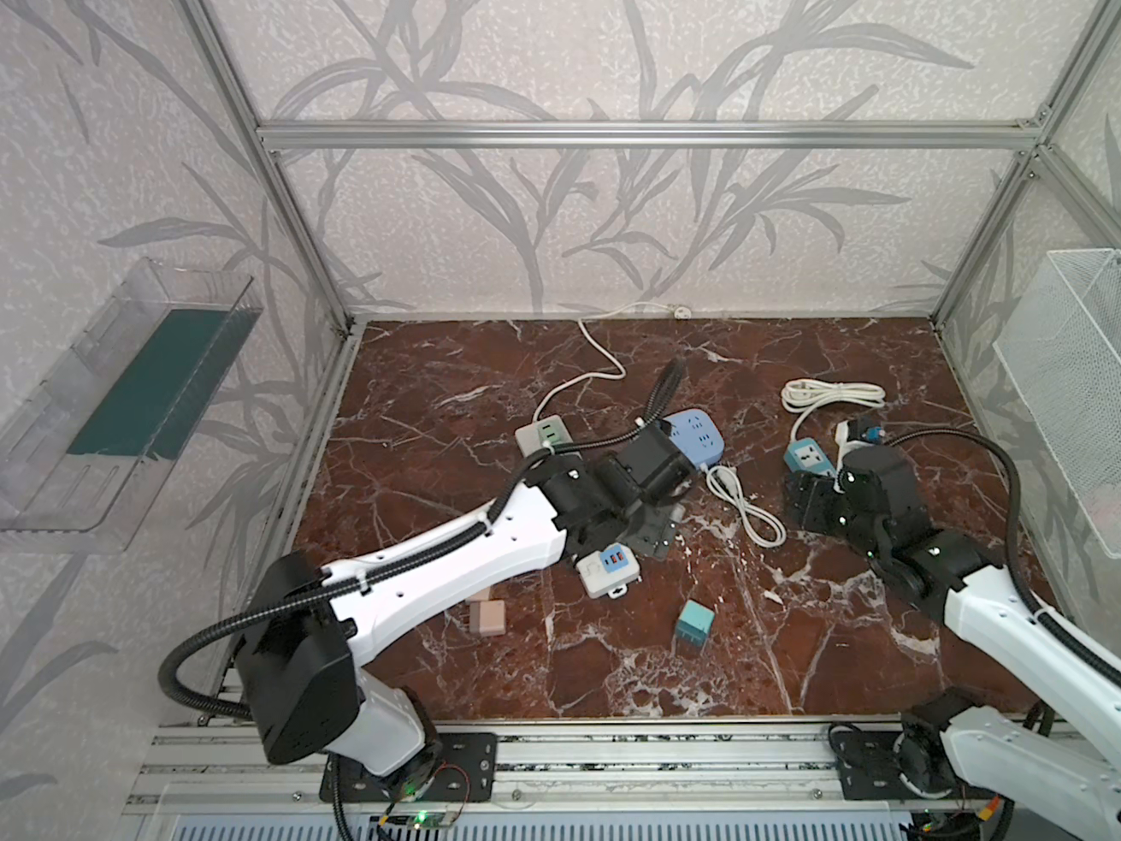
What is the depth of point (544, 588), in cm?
90.5
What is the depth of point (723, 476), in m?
1.004
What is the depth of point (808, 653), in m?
0.847
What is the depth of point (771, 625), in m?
0.872
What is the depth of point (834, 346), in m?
1.215
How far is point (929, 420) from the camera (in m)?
1.098
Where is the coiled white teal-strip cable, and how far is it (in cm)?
(801, 395), 109.9 cm
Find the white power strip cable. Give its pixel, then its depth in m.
(590, 378), 1.150 m
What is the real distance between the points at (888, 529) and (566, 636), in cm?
46.2
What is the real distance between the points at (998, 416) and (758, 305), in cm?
47.8
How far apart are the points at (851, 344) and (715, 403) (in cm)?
31.3
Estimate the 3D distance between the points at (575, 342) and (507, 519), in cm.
72.4
